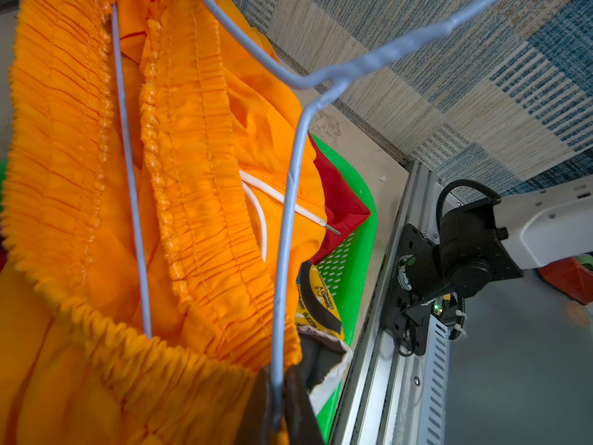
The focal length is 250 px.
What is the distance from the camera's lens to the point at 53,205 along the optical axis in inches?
3.94

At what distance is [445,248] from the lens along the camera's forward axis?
0.997 feet

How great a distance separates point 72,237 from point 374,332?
32.9 centimetres

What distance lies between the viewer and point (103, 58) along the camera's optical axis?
13.9 centimetres

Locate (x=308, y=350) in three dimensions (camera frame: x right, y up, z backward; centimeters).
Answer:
(0.7, -7.7, -16.3)

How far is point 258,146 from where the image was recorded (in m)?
0.170

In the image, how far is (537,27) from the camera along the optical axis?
0.393m

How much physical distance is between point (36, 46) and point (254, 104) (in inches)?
4.52

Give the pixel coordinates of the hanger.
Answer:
(294, 185)

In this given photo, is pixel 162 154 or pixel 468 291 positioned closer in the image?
pixel 162 154

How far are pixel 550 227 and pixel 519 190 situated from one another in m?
0.395

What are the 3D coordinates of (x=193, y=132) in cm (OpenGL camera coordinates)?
(-5.5, 4.5, -12.8)

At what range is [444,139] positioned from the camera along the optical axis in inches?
21.01

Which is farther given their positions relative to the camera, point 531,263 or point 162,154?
point 531,263

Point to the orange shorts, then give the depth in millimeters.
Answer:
(200, 215), 119 millimeters

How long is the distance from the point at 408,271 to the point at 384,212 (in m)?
0.115

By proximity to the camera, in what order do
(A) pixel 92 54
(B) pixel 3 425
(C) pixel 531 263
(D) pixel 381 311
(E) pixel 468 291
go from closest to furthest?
(B) pixel 3 425, (A) pixel 92 54, (C) pixel 531 263, (E) pixel 468 291, (D) pixel 381 311

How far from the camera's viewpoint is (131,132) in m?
0.134

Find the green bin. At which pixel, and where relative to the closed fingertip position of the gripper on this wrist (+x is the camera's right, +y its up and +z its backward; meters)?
(360, 238), offset (0.071, 0.033, -0.166)

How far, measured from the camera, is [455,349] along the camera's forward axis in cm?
36.5
